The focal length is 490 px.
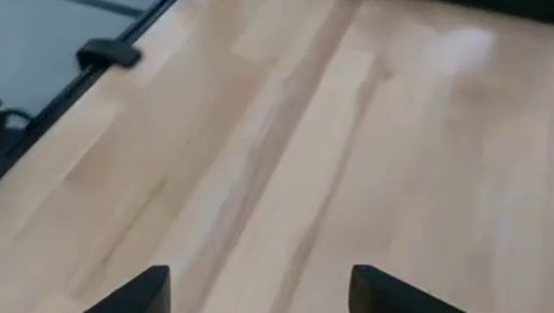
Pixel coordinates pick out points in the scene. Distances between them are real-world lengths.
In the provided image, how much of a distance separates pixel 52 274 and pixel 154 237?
0.227 ft

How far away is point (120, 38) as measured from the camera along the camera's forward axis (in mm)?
476

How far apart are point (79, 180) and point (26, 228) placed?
5.3cm

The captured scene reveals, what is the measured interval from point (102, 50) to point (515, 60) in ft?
1.269

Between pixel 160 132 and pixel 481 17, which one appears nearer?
pixel 160 132

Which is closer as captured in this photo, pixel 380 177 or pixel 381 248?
pixel 381 248

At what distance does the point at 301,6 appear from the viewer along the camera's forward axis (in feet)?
1.787

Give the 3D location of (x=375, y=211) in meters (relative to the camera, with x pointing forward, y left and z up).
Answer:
(0.353, -0.067, -0.039)

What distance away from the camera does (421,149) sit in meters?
0.402

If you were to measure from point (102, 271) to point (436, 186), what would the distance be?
0.244 m

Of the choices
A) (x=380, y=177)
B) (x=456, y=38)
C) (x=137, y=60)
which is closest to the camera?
(x=380, y=177)

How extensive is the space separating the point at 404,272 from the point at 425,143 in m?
0.126

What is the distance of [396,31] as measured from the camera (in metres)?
0.522

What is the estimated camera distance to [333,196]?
359 mm

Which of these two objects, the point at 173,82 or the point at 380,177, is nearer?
the point at 380,177

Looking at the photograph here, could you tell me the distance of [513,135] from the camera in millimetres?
423

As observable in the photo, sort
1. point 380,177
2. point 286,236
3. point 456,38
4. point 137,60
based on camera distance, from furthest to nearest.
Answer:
point 456,38
point 137,60
point 380,177
point 286,236

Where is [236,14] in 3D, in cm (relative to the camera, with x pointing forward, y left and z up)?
(52.7, 4.5, 14.8)

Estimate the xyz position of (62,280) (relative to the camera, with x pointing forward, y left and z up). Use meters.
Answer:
(0.288, 0.135, -0.078)

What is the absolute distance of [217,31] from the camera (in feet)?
1.643

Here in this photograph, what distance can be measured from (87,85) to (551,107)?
402 mm

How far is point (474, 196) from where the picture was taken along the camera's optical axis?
372mm

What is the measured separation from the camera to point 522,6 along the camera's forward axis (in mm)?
551
